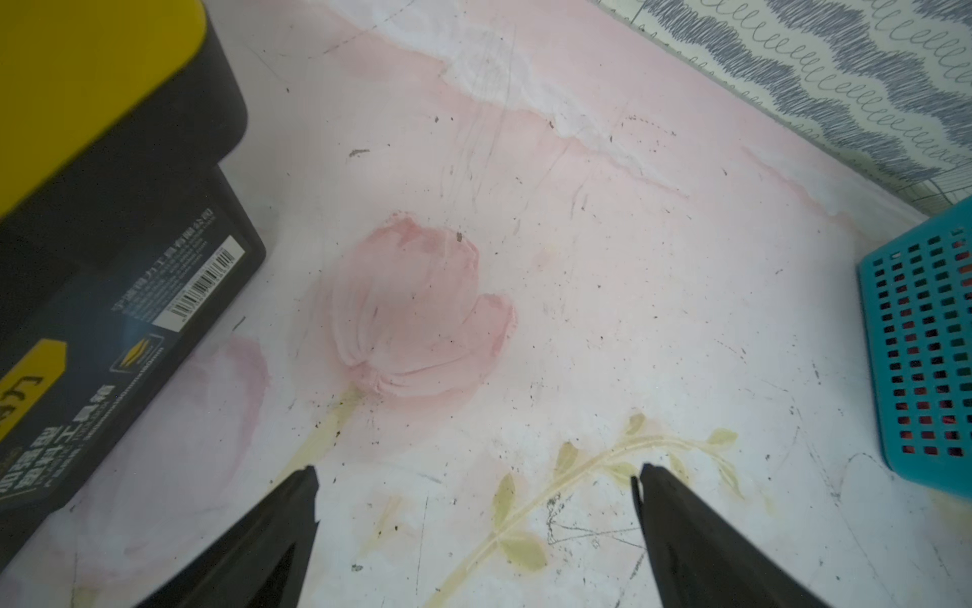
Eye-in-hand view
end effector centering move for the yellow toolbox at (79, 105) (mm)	left: 77 / up: 89
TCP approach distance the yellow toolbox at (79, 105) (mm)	11
